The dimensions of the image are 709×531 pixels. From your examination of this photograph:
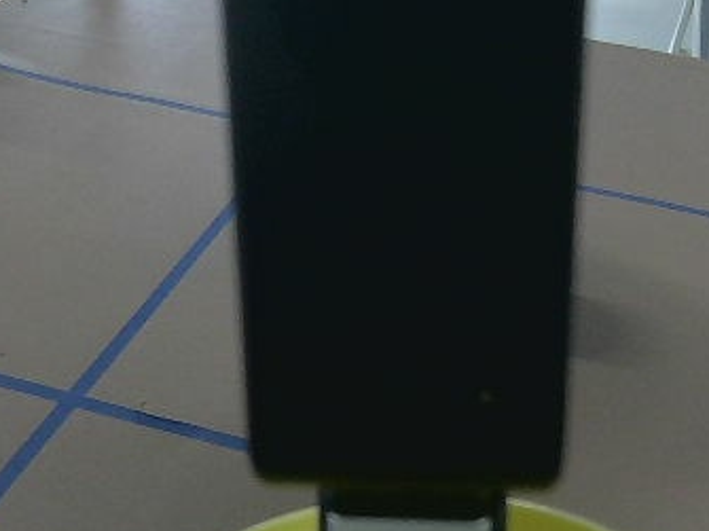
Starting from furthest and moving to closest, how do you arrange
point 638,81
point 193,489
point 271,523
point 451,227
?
1. point 638,81
2. point 193,489
3. point 271,523
4. point 451,227

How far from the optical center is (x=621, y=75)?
3.504 ft

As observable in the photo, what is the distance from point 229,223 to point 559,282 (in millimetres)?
638

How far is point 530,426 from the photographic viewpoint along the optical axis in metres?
0.103

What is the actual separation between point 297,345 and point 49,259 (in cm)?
59.5

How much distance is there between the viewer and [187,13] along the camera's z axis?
108.7 centimetres

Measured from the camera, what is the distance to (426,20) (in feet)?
0.298

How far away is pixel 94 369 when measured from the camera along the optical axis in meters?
0.569

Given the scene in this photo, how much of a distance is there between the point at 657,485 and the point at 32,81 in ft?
2.147

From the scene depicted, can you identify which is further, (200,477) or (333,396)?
(200,477)

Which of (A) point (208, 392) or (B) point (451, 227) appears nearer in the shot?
(B) point (451, 227)

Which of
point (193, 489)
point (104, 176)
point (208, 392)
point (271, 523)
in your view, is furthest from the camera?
point (104, 176)

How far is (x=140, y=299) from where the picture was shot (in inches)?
24.93

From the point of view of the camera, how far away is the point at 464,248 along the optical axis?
0.320ft

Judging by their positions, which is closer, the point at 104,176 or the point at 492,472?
the point at 492,472

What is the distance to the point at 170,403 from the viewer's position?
55.0cm

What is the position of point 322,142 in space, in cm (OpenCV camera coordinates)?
(-0.3, -1.1, 9.3)

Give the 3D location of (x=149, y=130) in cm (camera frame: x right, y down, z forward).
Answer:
(-17.4, -11.5, 84.2)

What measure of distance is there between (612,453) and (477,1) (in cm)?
49.5

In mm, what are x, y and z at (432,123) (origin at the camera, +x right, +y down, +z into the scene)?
(7, -13, 94)

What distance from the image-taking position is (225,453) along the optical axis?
0.520 meters

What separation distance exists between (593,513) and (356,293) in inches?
17.53

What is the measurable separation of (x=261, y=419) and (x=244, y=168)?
0.092 feet
